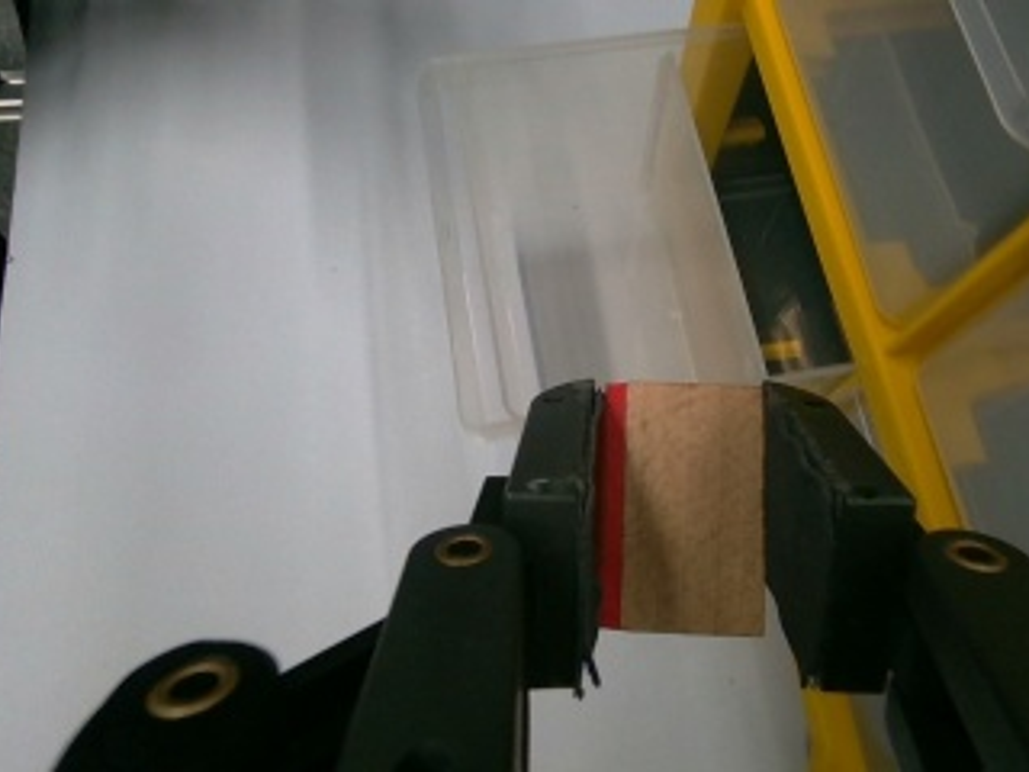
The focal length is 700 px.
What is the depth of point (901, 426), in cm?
16.3
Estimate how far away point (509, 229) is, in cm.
30.9
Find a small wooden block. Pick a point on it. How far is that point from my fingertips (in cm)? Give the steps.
Where the fingertips would meet: pixel (662, 426), depth ≈ 11.2 cm
Small wooden block: pixel (680, 432), depth ≈ 8.1 cm
Ahead = object depth - fingertip depth = 8.1 - 11.2 = -3.1 cm
Right of the fingertips ≈ 0.0 cm
Down from the fingertips ≈ -0.1 cm
Total distance = √(ahead² + right² + down²) = √((-3.1)² + 0.0² + (-0.1)²) = 3.1 cm
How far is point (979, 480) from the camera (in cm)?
14.9
